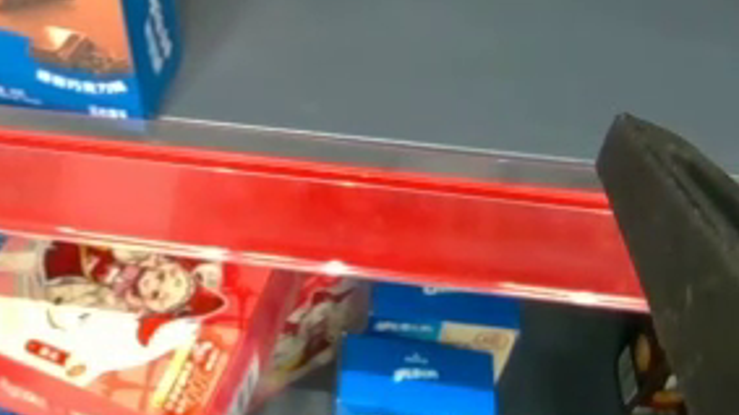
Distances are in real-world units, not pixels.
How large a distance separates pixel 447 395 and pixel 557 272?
0.27 meters

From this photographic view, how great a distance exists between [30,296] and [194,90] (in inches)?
7.96

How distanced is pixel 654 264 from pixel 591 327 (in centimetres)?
61.2

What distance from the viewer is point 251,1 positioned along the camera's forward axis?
0.32m

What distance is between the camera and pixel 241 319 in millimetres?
437

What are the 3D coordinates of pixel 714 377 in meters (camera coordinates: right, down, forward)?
(0.038, 0.019, 0.107)

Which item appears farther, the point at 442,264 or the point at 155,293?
the point at 155,293

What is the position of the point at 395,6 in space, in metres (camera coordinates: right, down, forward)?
(0.009, -0.075, 0.324)

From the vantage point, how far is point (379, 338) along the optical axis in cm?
57.1

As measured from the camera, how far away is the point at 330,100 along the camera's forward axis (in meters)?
0.29

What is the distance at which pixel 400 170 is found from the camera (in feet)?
0.93

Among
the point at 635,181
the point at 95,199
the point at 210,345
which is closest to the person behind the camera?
the point at 635,181

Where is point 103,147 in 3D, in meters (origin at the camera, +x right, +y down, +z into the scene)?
(-0.089, -0.020, 0.275)

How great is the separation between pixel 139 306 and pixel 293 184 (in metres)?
0.19

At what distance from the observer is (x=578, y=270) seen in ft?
0.96

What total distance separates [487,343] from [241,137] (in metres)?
0.34

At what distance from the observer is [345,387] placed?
53.8 cm

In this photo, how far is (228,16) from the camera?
0.31 metres

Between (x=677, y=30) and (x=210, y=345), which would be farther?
(x=210, y=345)

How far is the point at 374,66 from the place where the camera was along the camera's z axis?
1.003 ft

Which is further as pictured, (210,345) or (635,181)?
(210,345)

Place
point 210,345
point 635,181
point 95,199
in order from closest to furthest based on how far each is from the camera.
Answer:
point 635,181 < point 95,199 < point 210,345

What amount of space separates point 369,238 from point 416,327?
0.970ft
